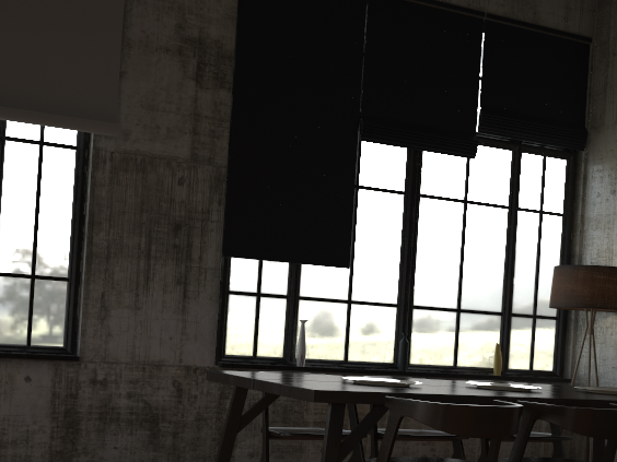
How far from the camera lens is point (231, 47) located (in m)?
8.20

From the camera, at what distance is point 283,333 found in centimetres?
837

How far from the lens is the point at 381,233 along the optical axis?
888 centimetres

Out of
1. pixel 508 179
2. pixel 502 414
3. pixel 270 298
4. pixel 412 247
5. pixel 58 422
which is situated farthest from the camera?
pixel 508 179

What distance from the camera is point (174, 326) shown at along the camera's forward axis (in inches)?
308

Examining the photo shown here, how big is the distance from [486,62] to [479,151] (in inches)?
32.5

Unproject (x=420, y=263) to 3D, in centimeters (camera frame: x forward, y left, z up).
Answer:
(905, -104, -31)

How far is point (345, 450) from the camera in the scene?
5357mm

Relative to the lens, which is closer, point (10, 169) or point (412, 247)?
point (10, 169)

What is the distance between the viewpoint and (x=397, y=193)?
29.4 feet

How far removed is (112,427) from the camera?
7.52 m

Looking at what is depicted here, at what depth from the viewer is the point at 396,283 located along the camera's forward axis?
8.93 metres

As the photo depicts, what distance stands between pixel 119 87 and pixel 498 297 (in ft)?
13.6

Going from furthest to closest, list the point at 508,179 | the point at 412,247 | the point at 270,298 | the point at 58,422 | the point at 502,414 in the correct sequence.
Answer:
the point at 508,179, the point at 412,247, the point at 270,298, the point at 58,422, the point at 502,414

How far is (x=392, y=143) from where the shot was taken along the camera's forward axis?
29.1 feet

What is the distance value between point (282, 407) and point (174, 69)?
2957mm

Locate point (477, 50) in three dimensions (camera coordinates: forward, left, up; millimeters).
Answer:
(9377, -1580, 1678)

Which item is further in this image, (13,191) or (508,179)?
(508,179)

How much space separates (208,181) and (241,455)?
2307mm

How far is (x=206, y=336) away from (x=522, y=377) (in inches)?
129

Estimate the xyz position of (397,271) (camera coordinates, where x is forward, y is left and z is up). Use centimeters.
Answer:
(894, -82, -38)

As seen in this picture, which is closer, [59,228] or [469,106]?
[59,228]

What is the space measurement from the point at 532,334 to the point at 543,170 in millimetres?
1623
